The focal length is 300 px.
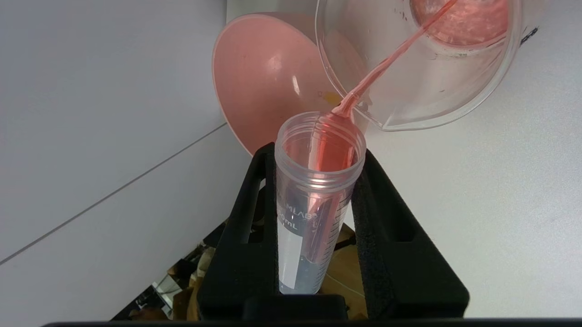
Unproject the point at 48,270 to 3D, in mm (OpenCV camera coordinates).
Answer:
(-303, 133, 362)

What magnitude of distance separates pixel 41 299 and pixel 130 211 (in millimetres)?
154

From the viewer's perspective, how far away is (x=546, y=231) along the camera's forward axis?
234mm

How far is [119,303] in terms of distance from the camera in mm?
599

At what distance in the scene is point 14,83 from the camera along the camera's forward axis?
0.209 m

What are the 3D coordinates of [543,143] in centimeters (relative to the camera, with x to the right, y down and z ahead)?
(17.4, -1.4, 20.2)

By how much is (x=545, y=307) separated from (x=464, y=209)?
0.116 m

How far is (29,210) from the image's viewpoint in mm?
287

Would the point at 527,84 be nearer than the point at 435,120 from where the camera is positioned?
No

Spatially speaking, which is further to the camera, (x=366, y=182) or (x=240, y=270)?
(x=366, y=182)

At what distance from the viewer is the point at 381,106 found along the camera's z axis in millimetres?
153

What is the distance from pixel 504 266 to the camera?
277 millimetres

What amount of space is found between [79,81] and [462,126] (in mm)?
317

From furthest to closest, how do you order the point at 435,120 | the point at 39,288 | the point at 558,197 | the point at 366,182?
the point at 39,288
the point at 558,197
the point at 435,120
the point at 366,182

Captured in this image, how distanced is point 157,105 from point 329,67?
0.827 feet

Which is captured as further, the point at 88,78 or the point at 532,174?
the point at 88,78

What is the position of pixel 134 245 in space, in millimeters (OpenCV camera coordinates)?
(-266, 140, 496)

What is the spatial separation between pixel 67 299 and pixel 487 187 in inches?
22.22

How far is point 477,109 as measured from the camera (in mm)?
218

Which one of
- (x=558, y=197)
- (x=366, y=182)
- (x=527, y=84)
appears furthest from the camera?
(x=558, y=197)

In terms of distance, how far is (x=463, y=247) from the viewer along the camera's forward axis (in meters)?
0.296

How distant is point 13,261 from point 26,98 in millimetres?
203

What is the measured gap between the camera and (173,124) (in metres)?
0.375
